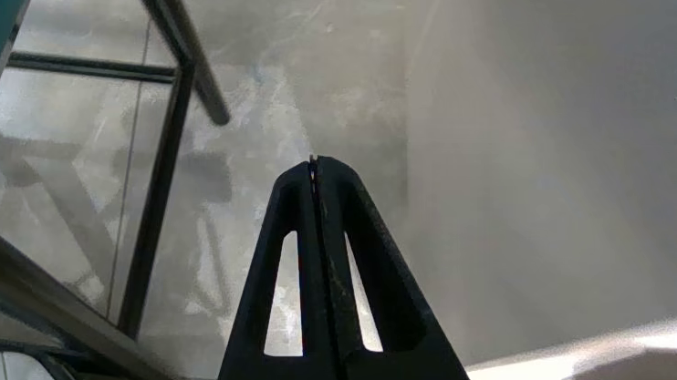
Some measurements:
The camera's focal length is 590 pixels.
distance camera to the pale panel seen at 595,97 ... 28 cm
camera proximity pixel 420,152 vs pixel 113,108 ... Pixel 420,152
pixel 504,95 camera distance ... 40 cm
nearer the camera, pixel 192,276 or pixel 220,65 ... Pixel 192,276
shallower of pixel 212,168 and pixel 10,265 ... Pixel 10,265
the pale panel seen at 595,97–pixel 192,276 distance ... 58 cm
